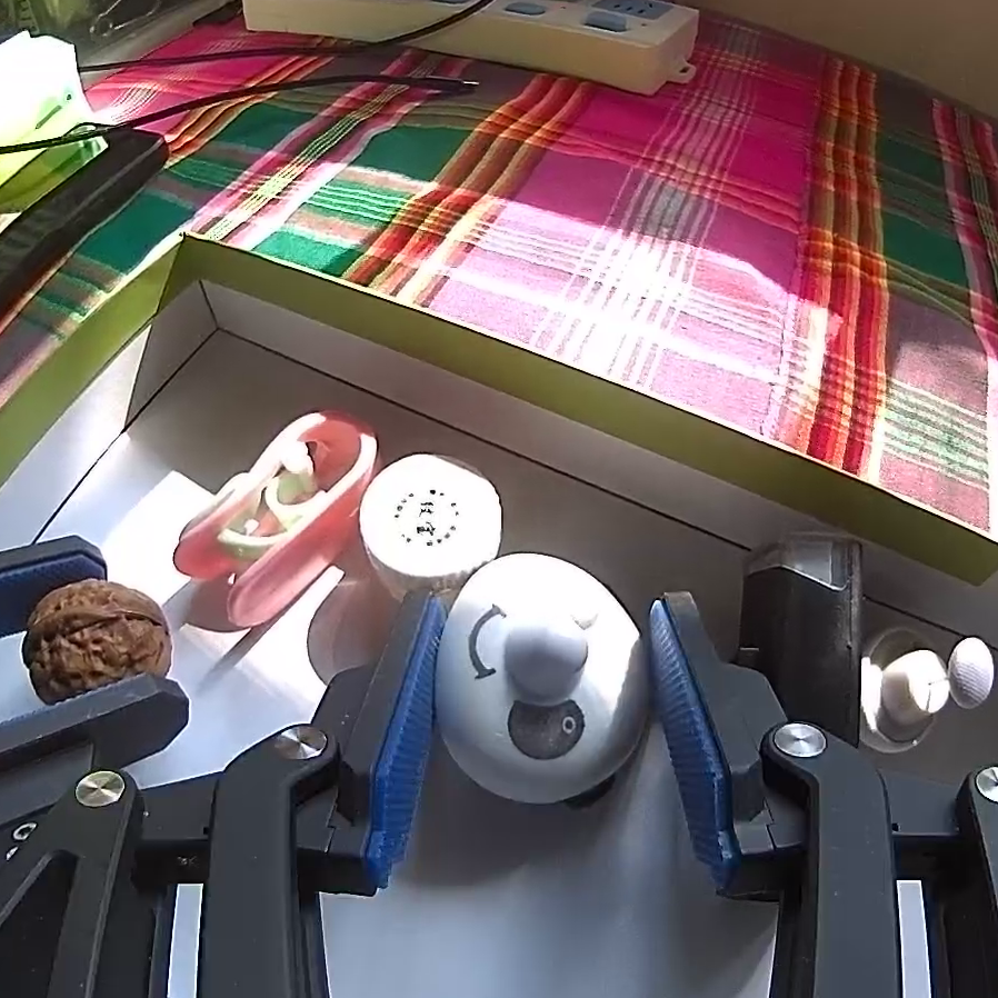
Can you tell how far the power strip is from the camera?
Its depth is about 0.283 meters.

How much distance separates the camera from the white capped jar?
I'd estimate 0.126 meters.

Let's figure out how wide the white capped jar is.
It's about 0.027 meters across.

